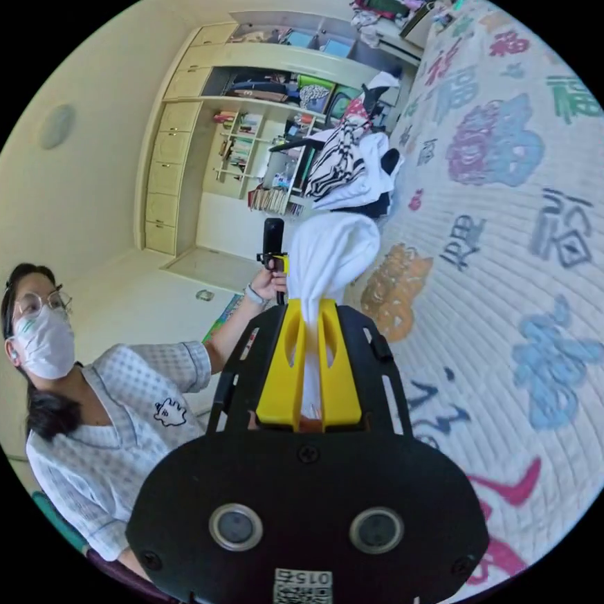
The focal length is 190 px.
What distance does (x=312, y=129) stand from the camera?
58.20 inches

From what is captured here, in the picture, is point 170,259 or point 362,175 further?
point 170,259

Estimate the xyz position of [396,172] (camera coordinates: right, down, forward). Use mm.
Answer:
(221, -310, 373)

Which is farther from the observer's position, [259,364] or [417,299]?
[417,299]

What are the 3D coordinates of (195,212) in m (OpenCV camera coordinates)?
(-1.438, -1.190, 2.254)

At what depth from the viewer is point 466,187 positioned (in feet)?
0.555

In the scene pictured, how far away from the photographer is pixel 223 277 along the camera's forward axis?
2194mm

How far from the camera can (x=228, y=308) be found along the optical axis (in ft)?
5.939

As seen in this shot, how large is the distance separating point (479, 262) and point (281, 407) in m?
0.223

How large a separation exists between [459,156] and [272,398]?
36.1 centimetres

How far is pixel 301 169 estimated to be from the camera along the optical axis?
175.7 cm

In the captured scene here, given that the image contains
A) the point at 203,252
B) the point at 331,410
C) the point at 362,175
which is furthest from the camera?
the point at 203,252

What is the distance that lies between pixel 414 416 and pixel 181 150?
2.640m

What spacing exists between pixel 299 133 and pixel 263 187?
0.730m

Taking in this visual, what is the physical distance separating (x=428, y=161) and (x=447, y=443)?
1.399 feet

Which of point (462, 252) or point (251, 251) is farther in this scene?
point (251, 251)

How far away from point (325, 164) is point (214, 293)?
1801 mm

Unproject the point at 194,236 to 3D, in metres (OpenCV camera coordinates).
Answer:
(-1.539, -0.926, 2.480)

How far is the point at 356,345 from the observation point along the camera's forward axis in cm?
8.4

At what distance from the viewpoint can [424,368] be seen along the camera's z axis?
19.6 cm

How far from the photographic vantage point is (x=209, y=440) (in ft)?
0.151

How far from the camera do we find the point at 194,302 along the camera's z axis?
5.642ft

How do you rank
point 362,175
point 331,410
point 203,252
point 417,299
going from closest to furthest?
point 331,410 → point 417,299 → point 362,175 → point 203,252
